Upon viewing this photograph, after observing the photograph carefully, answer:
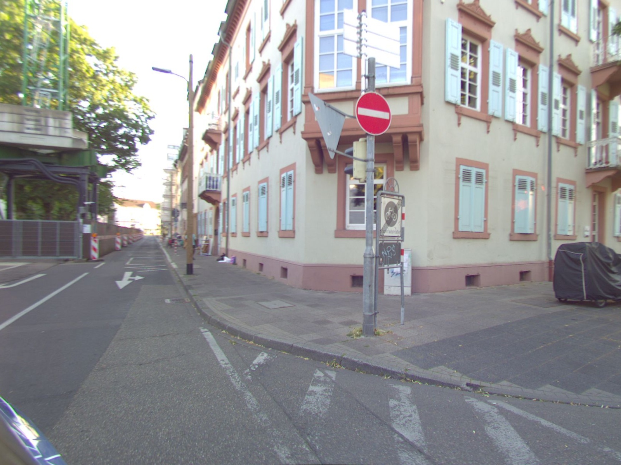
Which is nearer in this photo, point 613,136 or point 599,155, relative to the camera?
point 599,155

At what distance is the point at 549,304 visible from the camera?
25.2 feet

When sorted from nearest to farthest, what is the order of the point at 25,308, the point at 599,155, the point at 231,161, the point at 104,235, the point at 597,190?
the point at 25,308
the point at 599,155
the point at 597,190
the point at 231,161
the point at 104,235

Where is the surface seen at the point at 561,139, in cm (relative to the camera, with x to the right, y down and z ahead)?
(794, -286, 1191)

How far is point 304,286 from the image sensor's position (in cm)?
960

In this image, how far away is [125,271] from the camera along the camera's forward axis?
16.0m

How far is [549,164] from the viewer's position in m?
11.4

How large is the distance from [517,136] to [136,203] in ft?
150

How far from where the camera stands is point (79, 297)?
9.37 meters

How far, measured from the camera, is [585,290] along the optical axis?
7256 millimetres

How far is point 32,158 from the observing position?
82.5 ft

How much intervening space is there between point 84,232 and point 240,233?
29.9ft

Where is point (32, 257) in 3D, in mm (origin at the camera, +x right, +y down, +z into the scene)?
(-13648, 1176, 19654)

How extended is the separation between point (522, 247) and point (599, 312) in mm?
4113

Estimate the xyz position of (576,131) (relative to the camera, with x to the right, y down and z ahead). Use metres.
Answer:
(8.89, -3.29, 12.55)

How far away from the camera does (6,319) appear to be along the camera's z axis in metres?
6.95

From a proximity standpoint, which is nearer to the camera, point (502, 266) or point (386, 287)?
point (386, 287)

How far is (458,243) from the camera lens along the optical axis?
936 centimetres

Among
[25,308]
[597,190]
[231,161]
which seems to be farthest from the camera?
[231,161]

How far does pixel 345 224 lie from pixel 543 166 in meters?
6.71

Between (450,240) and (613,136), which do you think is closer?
(450,240)

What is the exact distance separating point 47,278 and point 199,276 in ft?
16.3

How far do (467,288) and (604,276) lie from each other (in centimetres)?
290
